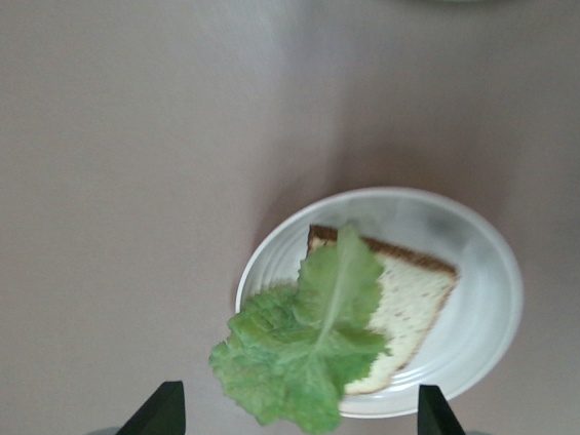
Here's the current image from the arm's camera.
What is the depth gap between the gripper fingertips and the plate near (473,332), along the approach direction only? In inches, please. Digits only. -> 5.6
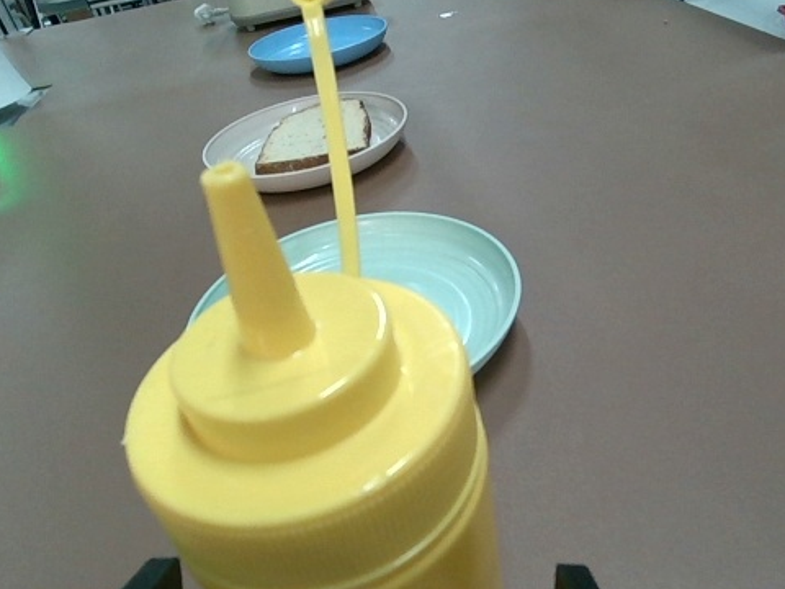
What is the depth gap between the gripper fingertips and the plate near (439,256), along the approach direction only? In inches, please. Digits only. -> 10.6
